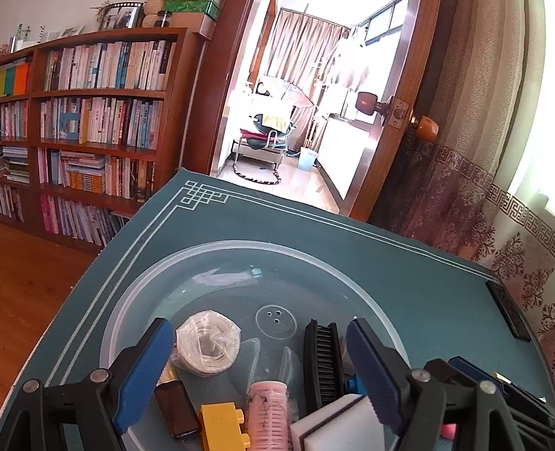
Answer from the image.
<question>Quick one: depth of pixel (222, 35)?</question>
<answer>87.7 cm</answer>
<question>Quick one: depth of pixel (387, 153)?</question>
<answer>45.5 cm</answer>
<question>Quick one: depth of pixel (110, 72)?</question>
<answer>79.2 cm</answer>
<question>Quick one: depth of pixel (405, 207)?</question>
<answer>72.3 cm</answer>
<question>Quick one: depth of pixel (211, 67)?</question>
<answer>95.0 cm</answer>
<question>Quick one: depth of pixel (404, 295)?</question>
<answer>31.5 cm</answer>
